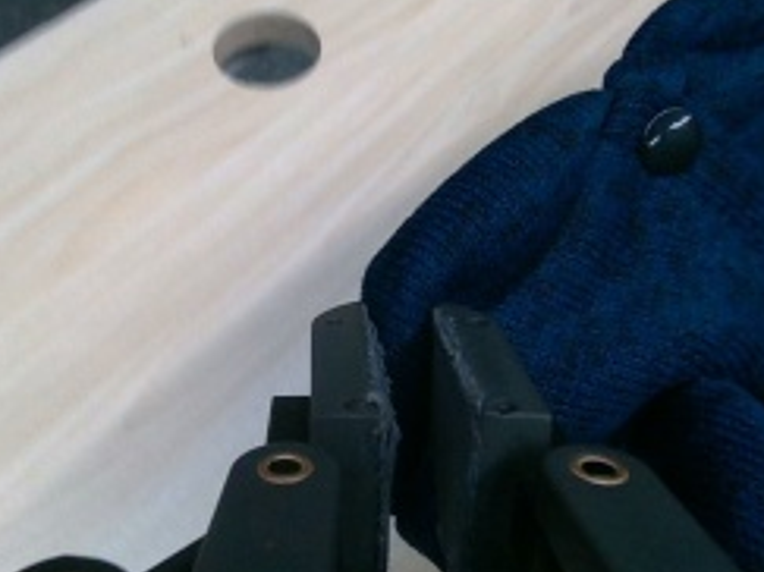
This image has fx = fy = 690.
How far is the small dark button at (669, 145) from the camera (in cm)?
10.5
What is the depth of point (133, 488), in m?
0.222
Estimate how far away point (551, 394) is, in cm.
9.4
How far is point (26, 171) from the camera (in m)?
0.283
